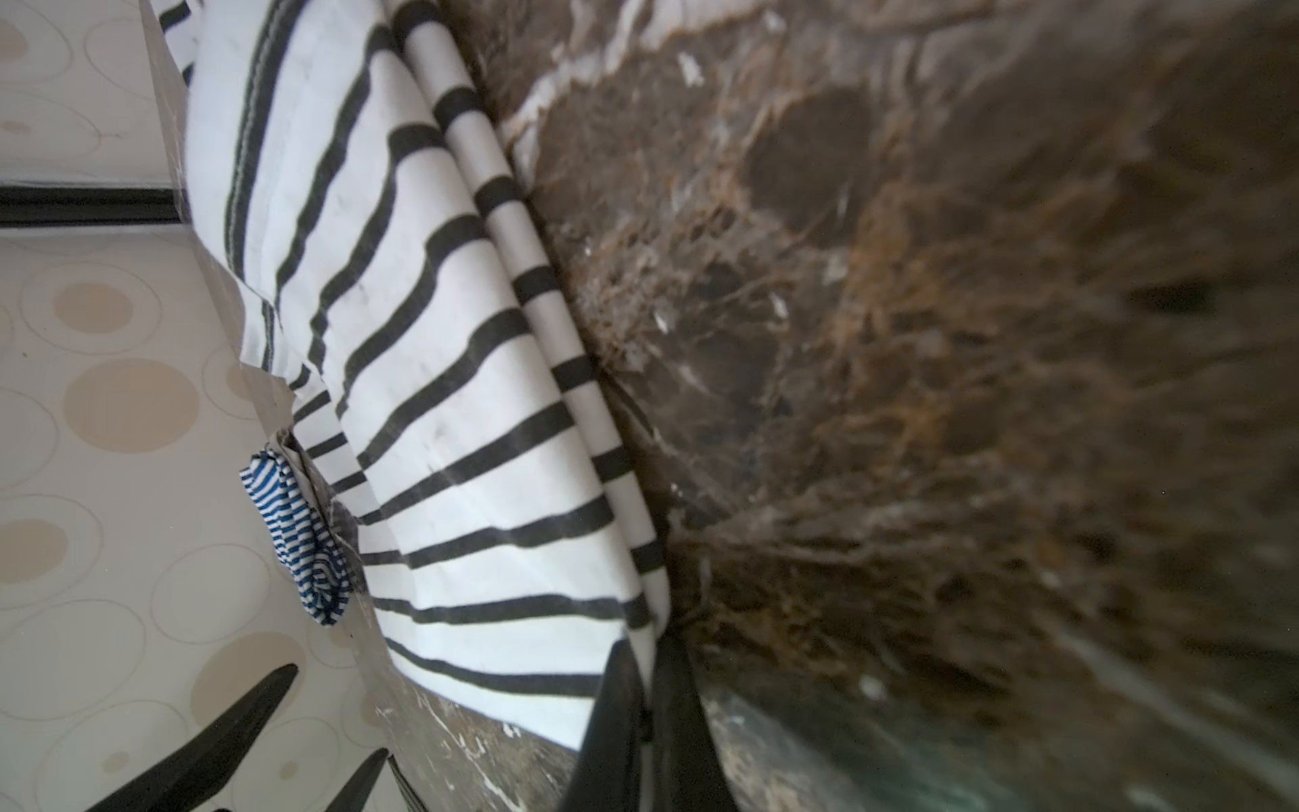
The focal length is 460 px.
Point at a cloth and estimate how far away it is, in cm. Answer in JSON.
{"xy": [308, 551], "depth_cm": 39.0}
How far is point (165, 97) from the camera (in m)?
0.37
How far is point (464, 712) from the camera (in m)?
0.26
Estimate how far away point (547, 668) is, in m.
0.11
